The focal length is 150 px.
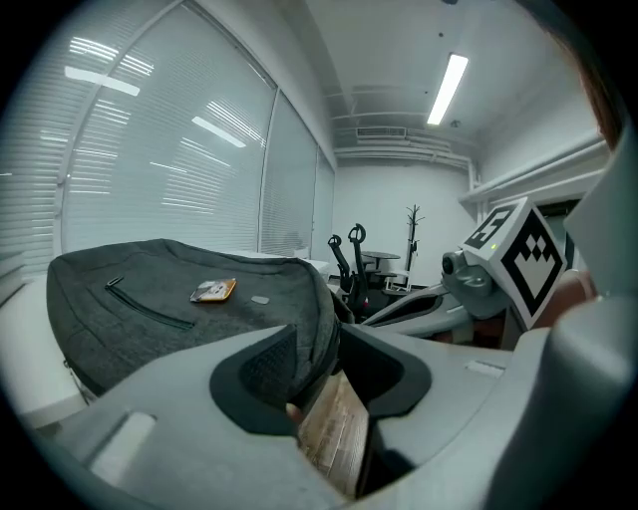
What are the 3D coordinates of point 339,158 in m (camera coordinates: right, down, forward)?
(0.482, -2.059, 3.010)

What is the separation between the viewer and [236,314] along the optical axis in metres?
0.158

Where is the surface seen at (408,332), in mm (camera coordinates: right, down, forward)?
(70, 63, 99)

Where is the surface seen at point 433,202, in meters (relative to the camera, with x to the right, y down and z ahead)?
(2.358, -1.001, 2.555)

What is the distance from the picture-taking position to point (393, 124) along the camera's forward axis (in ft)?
7.378

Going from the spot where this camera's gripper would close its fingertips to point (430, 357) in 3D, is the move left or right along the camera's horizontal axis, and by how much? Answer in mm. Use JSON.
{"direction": "right", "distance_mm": 41}

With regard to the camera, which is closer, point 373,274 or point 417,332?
point 417,332

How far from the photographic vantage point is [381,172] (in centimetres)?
280.7

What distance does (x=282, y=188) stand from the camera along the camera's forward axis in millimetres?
1320

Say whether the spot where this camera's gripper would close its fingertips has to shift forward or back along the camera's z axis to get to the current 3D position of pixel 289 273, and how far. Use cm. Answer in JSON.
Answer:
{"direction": "forward", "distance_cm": 17.3}

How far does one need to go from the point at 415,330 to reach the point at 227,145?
3.656 feet

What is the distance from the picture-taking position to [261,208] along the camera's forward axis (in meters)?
1.086

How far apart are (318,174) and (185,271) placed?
2.248 meters

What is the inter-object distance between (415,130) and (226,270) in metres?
3.643

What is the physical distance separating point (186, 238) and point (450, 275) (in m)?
0.907

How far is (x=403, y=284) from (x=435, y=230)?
4.196ft

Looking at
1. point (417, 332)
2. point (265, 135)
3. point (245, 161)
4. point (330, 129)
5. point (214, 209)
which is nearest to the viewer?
point (417, 332)

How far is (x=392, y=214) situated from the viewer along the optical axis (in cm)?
279.6

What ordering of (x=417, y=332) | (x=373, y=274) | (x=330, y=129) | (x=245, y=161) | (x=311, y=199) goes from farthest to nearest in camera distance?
1. (x=330, y=129)
2. (x=311, y=199)
3. (x=373, y=274)
4. (x=245, y=161)
5. (x=417, y=332)

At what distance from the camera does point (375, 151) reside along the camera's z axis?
2561mm

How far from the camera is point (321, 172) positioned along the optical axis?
223.3 centimetres

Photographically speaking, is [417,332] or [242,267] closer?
[417,332]

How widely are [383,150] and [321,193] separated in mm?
1601

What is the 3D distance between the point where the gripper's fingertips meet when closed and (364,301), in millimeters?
1366

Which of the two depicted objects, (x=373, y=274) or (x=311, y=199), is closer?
(x=373, y=274)

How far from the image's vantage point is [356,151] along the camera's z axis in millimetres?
2668

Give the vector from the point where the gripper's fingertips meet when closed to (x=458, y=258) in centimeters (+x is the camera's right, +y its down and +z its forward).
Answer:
(13.0, -4.7, 0.7)
